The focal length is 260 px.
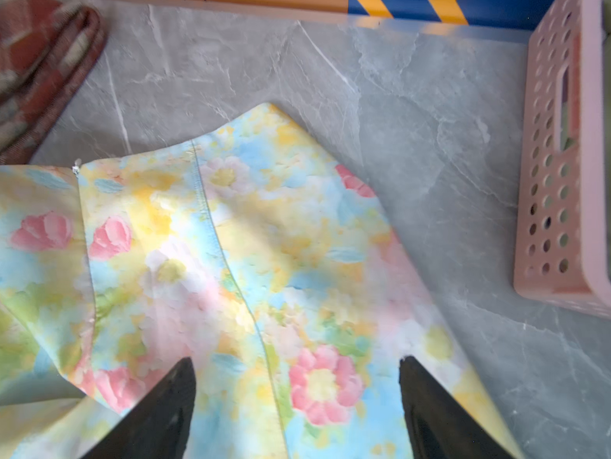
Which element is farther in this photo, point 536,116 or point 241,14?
point 241,14

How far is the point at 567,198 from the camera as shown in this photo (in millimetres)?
165

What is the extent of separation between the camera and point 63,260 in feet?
0.626

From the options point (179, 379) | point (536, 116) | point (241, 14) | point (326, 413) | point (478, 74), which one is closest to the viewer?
point (179, 379)

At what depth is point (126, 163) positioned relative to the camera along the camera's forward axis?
0.773 feet

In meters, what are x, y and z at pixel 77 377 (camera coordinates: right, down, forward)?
(-0.147, 0.089, 0.166)

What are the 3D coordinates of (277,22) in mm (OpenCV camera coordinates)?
(-34, -229, 301)

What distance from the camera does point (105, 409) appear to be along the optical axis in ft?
0.561

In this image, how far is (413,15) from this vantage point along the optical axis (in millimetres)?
301

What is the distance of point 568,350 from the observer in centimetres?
19.8

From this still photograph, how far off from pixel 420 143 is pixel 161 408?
258 mm

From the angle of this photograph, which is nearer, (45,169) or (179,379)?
(179,379)

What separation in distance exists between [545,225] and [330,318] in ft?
0.522

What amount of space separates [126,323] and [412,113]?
0.296m

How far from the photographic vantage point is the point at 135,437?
62 millimetres

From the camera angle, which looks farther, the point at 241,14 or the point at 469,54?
the point at 241,14

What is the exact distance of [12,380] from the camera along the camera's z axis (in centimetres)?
18.0

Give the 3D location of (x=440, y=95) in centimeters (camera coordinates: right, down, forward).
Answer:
(13.1, -12.3, 25.6)

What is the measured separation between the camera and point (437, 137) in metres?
0.246

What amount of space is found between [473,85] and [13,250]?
0.402 m

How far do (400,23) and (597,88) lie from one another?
209mm

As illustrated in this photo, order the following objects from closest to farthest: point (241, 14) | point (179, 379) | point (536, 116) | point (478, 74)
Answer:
point (179, 379)
point (536, 116)
point (478, 74)
point (241, 14)

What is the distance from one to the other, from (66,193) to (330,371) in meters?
0.248
